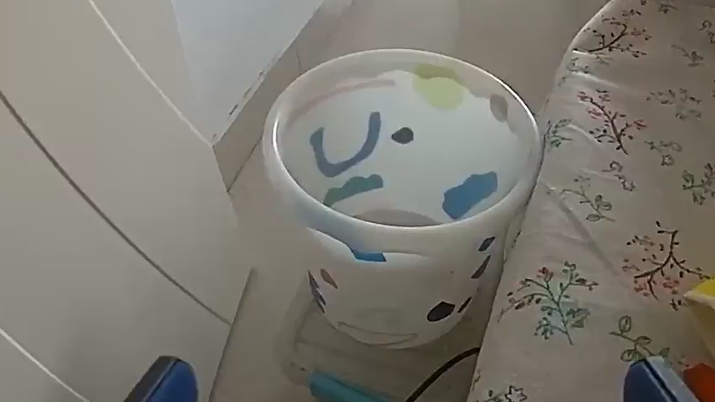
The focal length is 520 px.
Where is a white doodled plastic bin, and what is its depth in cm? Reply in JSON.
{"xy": [404, 161], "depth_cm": 47.6}
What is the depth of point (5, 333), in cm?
21.3
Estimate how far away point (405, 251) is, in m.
0.289
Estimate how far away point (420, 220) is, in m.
0.518
